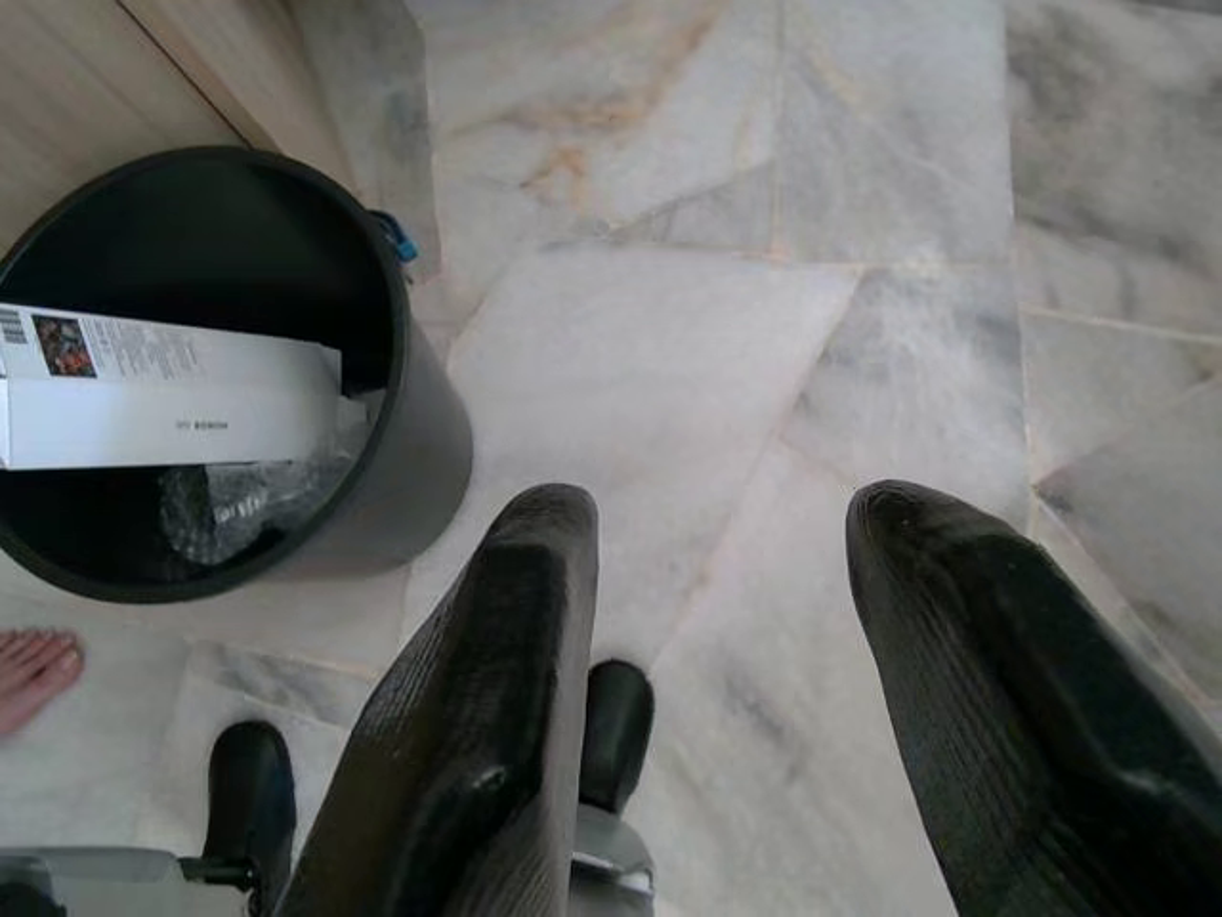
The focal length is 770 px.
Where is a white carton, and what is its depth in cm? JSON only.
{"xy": [100, 392], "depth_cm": 47.8}
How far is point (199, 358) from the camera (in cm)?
54.3
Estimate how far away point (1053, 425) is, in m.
0.692
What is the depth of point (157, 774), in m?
0.689
